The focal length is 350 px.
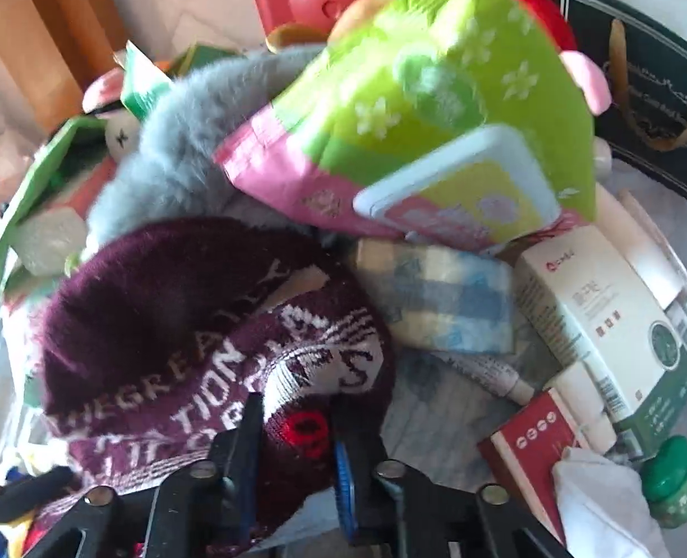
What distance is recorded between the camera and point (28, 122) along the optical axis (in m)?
0.812

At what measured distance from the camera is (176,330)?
14.1cm

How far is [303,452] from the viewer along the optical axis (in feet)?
0.290

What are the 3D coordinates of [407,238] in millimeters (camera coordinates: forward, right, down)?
(139, 26, -17)

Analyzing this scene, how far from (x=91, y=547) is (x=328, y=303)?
0.108 m

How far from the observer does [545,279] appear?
16.7 centimetres

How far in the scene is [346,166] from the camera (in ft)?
0.318

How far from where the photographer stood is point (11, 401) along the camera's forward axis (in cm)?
18.0

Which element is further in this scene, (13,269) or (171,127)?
(13,269)

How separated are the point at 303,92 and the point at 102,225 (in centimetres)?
10.6

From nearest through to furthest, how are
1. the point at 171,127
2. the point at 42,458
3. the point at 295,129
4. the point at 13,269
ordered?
the point at 295,129
the point at 171,127
the point at 42,458
the point at 13,269

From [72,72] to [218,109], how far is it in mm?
792

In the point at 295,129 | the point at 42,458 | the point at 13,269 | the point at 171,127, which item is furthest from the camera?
the point at 13,269

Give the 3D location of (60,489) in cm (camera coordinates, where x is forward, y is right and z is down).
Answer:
(10.0, -13.2, 9.9)

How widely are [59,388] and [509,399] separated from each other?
25.6cm

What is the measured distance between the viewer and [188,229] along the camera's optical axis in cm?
12.1

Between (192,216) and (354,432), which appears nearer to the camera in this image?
(354,432)

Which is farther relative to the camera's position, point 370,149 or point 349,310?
point 349,310

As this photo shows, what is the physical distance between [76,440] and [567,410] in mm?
260

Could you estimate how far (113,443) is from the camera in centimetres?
13.0

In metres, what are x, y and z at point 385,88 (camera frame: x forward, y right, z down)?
(0.073, 0.011, -0.045)

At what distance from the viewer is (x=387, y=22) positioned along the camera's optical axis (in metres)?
0.064

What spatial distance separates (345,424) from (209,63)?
0.190 metres
